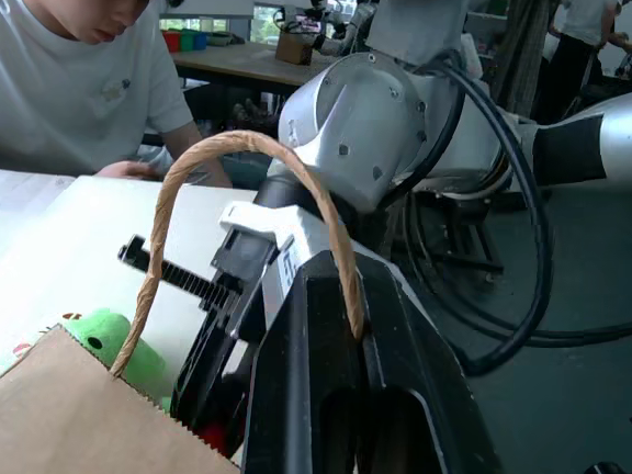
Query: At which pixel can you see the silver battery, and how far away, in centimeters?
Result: Silver battery not visible
